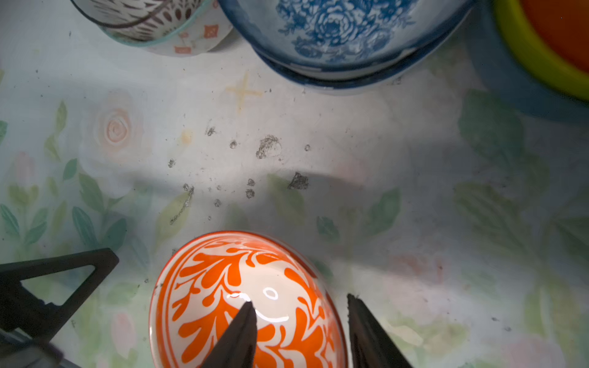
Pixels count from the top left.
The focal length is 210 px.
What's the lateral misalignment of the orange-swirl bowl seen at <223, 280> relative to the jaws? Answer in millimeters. Left by 50 millimeters.
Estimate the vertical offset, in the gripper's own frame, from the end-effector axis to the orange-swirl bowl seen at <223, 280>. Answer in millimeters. Down by 28 millimeters.
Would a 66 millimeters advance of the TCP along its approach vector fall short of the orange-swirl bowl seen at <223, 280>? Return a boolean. False
